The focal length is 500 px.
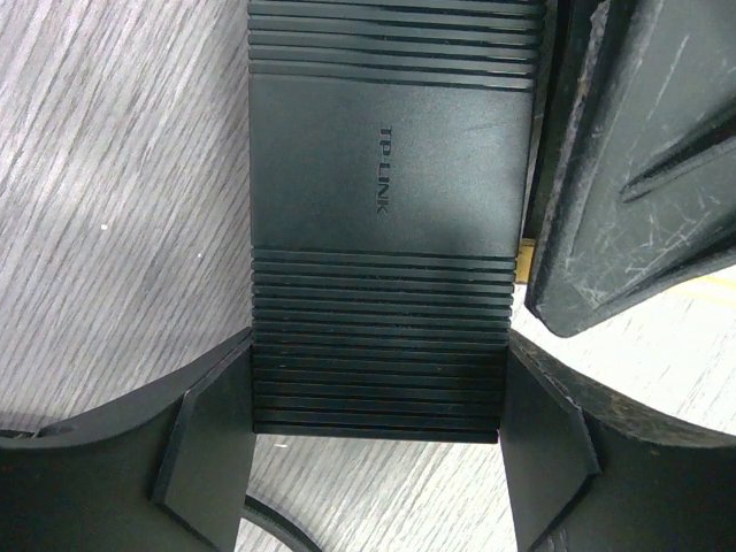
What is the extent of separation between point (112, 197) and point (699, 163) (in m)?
0.14

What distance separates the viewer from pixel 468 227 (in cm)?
11.6

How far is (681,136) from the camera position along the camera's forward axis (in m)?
0.09

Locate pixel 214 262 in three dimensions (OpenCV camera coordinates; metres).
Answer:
(-0.044, -0.004, 0.146)

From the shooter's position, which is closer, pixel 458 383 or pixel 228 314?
pixel 458 383

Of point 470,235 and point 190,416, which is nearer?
point 190,416

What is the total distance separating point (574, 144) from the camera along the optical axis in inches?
3.84

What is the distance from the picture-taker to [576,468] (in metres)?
0.08

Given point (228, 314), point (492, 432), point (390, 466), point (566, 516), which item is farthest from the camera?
point (390, 466)

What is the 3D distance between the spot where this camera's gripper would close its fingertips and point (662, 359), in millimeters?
119

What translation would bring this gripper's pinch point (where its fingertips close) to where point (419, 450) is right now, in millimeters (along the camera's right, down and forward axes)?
(16, 43, 25)

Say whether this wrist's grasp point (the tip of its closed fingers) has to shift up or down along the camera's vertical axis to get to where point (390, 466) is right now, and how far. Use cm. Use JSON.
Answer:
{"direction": "down", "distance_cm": 4.8}

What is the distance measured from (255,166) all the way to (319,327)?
4.1 centimetres

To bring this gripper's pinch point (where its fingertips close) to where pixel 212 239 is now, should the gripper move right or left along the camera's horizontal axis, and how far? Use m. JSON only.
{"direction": "left", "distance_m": 0.046}

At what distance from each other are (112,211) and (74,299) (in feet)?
0.09

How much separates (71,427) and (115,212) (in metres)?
0.08

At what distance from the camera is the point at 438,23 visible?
104 mm

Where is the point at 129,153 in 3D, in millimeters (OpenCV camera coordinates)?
(-64, -33, 135)

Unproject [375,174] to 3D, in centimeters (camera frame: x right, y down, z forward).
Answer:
(0.2, -2.3, 11.3)

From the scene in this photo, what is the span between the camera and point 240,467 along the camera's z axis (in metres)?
0.12

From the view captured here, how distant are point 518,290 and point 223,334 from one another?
0.10 meters

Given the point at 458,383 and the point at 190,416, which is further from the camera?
the point at 458,383

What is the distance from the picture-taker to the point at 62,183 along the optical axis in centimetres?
13.3

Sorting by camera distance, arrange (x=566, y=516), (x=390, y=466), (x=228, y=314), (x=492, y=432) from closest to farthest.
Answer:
1. (x=566, y=516)
2. (x=492, y=432)
3. (x=228, y=314)
4. (x=390, y=466)

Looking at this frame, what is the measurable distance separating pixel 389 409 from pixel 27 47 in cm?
12.8

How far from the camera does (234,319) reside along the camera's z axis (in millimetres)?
151

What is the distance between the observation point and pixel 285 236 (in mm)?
118
